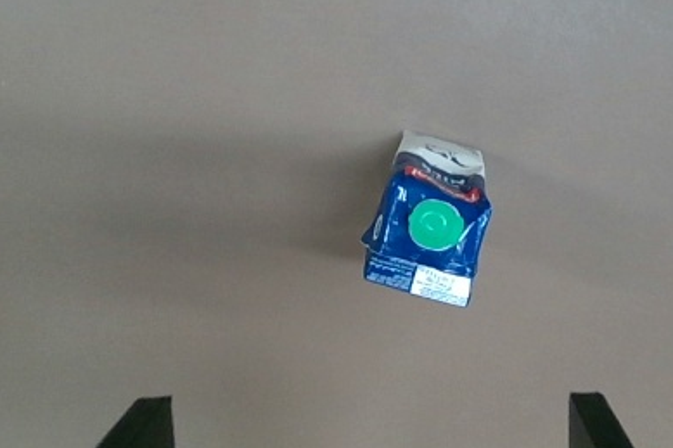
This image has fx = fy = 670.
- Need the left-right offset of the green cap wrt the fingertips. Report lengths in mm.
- right by 27 mm
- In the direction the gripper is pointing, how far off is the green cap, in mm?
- 268 mm
